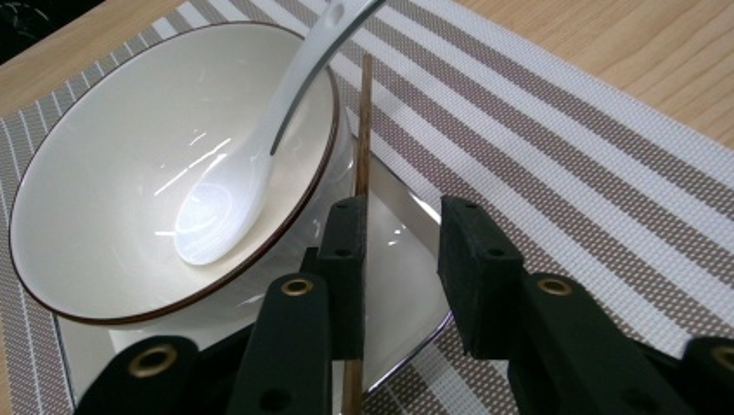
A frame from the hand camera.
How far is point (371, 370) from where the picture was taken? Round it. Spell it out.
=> fourteen centimetres
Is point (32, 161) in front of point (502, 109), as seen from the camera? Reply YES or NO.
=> YES
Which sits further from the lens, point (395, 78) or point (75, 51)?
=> point (75, 51)
